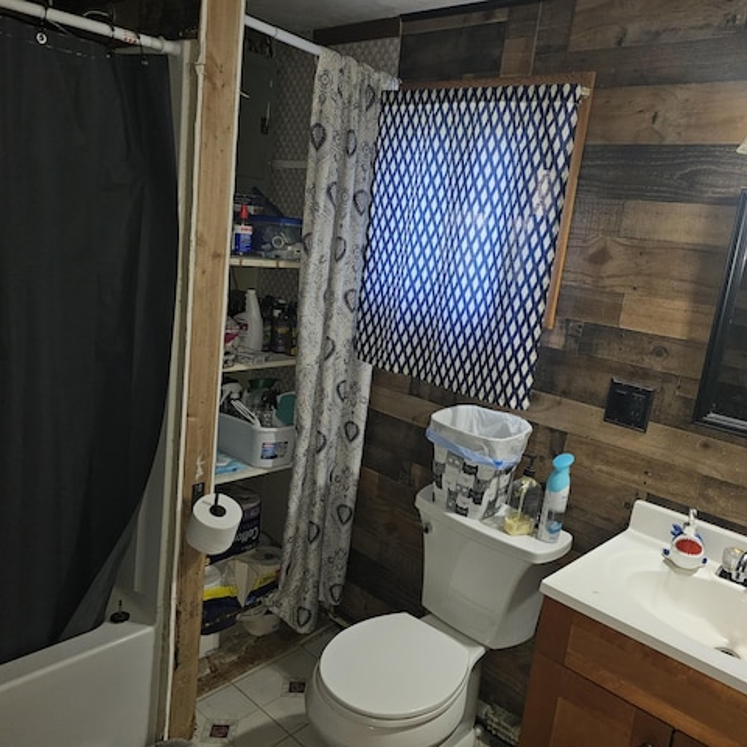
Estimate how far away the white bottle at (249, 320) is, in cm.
238.9
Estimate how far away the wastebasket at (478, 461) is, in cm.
187.5
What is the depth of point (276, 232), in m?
2.285
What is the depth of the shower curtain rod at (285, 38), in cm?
188.7
